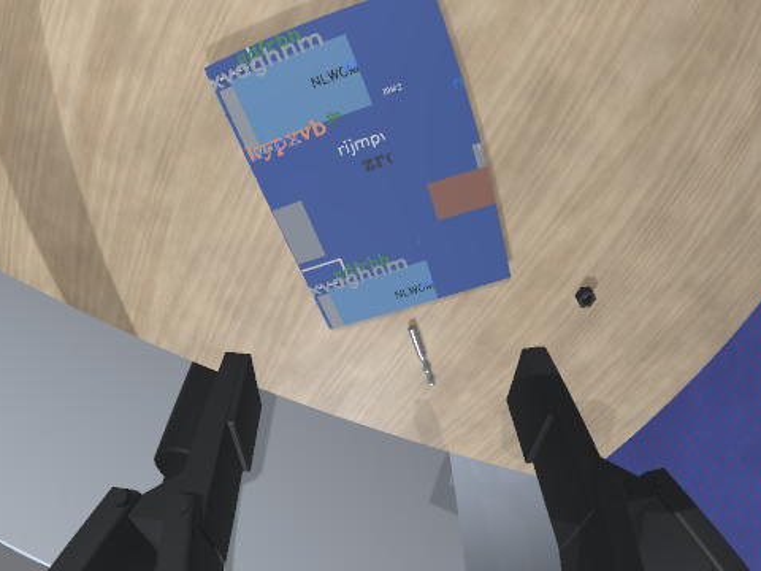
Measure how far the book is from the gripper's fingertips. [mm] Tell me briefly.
Around 198 mm, I'd say.

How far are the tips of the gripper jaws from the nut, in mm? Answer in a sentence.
The gap is 302 mm.

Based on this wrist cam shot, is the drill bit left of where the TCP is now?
No

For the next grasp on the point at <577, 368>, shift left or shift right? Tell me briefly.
Going by the photo, right.

